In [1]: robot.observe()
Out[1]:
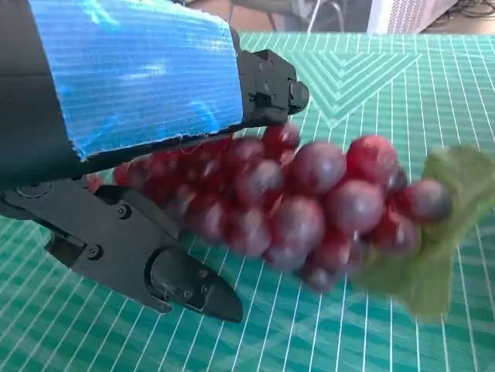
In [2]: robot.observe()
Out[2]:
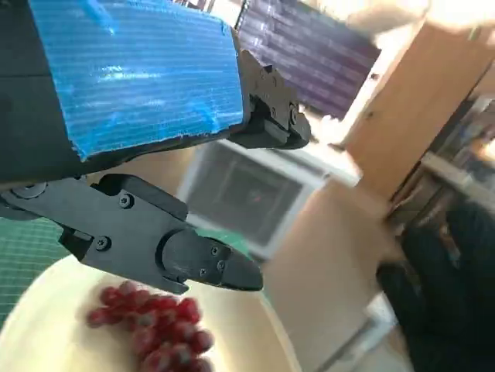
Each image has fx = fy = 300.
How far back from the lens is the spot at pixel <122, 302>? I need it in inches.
From the viewpoint of this photo, the spot at pixel <122, 302> is 11.0 in away.
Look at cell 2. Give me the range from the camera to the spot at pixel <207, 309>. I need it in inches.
The z-distance from the camera to the spot at pixel <207, 309> is 13.2 in.
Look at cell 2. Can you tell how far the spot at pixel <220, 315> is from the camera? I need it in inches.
The spot at pixel <220, 315> appears at a camera distance of 13.2 in.
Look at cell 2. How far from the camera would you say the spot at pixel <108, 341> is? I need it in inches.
Along the camera's viewing axis, the spot at pixel <108, 341> is 10.3 in out.
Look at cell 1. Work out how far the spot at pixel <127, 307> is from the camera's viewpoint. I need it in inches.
The estimated depth of the spot at pixel <127, 307> from the camera is 5.2 in.
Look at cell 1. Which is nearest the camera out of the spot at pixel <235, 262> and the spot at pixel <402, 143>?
Looking at the spot at pixel <235, 262> and the spot at pixel <402, 143>, what sits nearer the lens is the spot at pixel <235, 262>.
